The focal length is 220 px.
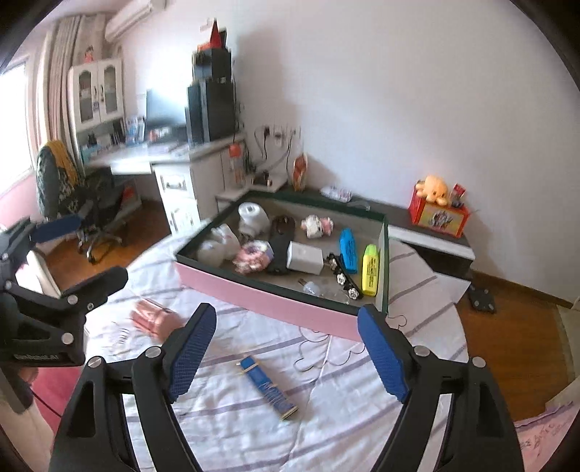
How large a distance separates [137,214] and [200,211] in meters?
1.320

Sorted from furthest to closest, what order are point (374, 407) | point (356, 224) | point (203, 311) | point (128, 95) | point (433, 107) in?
point (128, 95)
point (433, 107)
point (356, 224)
point (374, 407)
point (203, 311)

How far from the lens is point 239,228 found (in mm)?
370

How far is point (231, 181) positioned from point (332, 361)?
1.176 meters

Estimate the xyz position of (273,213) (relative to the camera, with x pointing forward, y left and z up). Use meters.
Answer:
(0.437, 0.025, 0.070)

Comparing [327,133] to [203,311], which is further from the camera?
[327,133]

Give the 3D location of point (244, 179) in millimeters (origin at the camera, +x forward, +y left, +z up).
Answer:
(1215, 232, 395)

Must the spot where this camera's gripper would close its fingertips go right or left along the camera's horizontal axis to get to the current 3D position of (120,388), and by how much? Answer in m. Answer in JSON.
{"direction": "left", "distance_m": 0.063}

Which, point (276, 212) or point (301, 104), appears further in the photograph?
point (301, 104)

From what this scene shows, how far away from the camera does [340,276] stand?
0.300m

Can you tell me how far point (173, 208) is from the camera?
3.675 ft

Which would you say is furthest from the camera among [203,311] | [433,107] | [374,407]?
[433,107]

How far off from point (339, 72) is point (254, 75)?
1.616 ft

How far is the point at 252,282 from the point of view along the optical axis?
241 millimetres

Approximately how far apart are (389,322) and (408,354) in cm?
20.6

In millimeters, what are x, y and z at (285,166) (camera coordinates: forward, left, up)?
(1301, -1, 504)

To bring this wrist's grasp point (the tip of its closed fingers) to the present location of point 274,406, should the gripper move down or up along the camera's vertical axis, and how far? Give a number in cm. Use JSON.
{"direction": "down", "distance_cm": 10.8}

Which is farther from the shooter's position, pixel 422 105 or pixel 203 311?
pixel 422 105

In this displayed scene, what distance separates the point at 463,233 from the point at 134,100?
8.872 ft

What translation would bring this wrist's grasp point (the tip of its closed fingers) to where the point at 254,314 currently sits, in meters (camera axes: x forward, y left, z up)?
(0.136, 0.039, -0.044)

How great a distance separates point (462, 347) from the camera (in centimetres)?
20.5

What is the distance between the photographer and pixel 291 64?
3.023 feet

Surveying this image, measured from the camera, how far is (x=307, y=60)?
882 mm

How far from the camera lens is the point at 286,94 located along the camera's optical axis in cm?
104.0

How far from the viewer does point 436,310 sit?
0.848ft

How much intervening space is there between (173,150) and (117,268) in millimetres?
1120

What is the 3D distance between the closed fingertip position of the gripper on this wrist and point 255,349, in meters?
0.128
